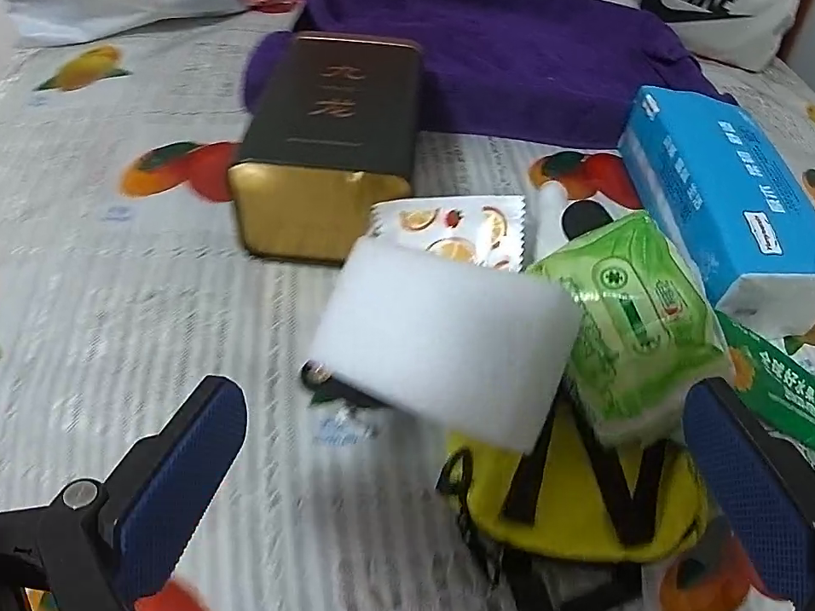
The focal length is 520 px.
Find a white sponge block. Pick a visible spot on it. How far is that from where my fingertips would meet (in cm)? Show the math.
Where the fingertips would meet: at (465, 367), depth ≈ 13.1 cm
White sponge block: at (442, 348), depth ≈ 15.3 cm
Ahead = object depth - fingertip depth = 15.3 - 13.1 = 2.2 cm
Right of the fingertips ≈ -0.7 cm
Down from the fingertips ≈ 0.0 cm
Total distance = sqrt(ahead^2 + right^2 + down^2) = sqrt(2.2^2 + (-0.7)^2 + 0.0^2) = 2.3 cm
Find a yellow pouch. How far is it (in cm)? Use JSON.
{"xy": [578, 501], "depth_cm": 16.6}
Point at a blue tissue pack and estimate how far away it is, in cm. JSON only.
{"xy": [731, 194], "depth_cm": 24.5}
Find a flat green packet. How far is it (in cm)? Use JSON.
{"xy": [791, 399], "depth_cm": 19.0}
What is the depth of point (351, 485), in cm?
17.4
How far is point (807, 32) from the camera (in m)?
0.67
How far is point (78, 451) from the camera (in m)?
0.15
